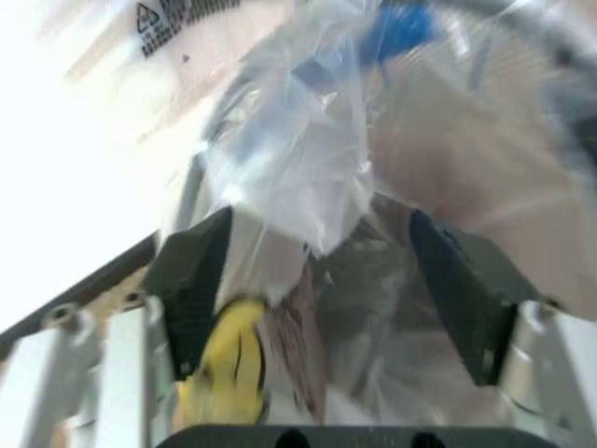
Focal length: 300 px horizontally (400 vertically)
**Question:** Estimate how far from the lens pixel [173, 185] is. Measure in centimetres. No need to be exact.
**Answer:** The camera is separated from pixel [173, 185] by 43 centimetres.

